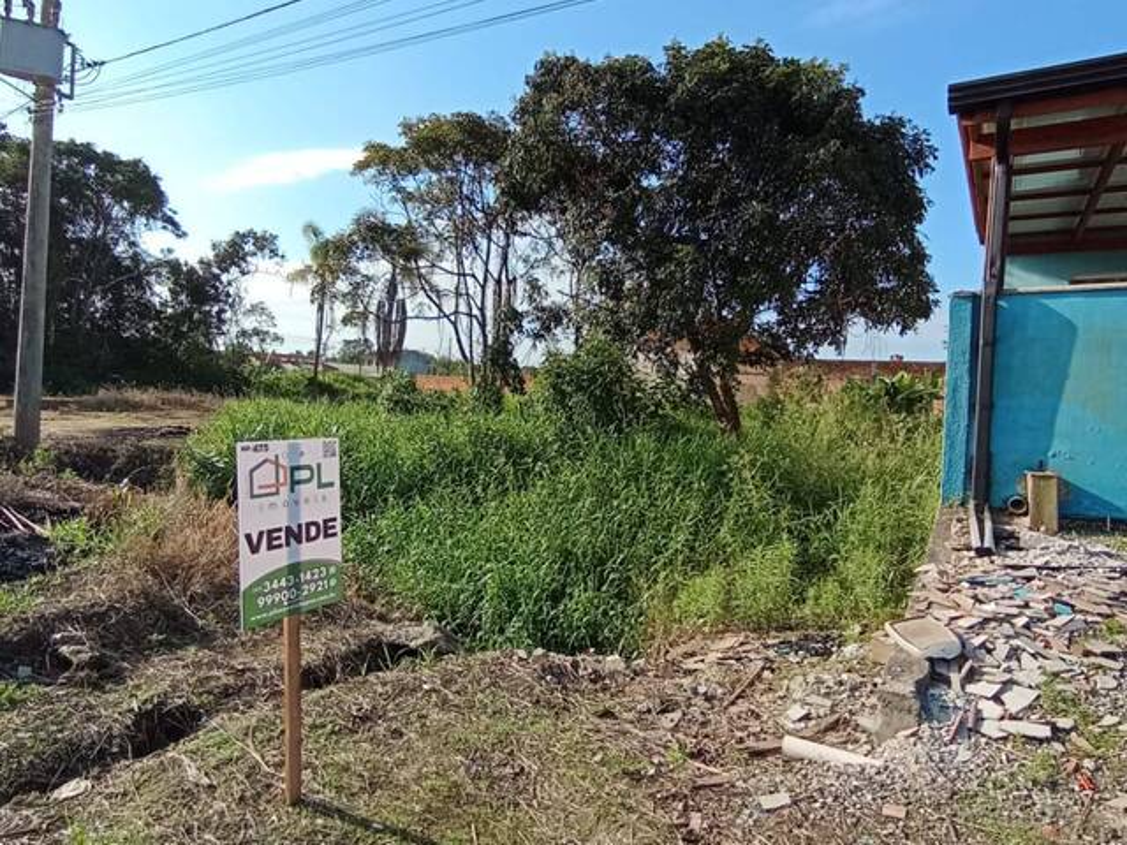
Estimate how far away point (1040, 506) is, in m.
4.695
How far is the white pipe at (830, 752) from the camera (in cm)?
283.2
